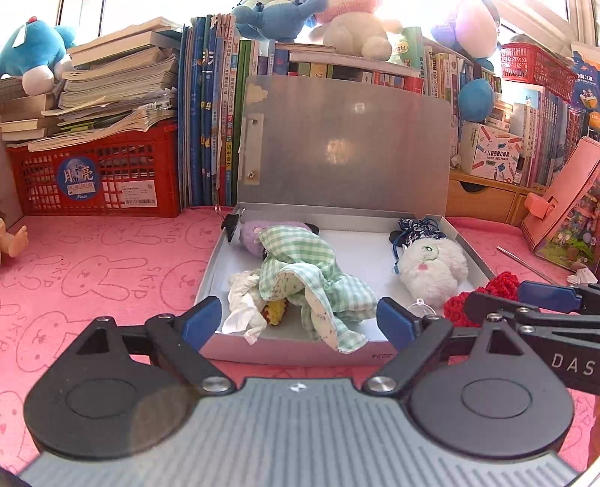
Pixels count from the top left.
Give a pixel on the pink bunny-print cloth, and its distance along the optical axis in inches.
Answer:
(94, 262), 10.8 inches
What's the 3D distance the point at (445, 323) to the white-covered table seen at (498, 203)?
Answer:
not in this picture
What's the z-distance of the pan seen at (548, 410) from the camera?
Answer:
no pan in this image
